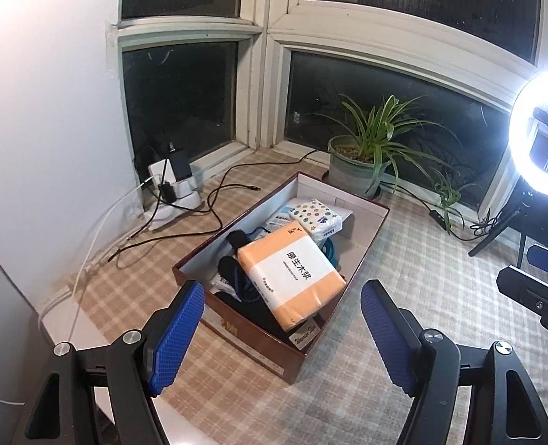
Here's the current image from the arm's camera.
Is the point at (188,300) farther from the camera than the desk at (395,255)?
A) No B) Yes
A)
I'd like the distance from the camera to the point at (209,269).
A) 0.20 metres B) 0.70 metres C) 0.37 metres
C)
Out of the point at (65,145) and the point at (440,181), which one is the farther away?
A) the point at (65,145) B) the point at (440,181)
B)
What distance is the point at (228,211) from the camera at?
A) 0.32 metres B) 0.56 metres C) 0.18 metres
B)
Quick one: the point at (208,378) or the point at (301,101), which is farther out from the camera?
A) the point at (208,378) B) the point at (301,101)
B)
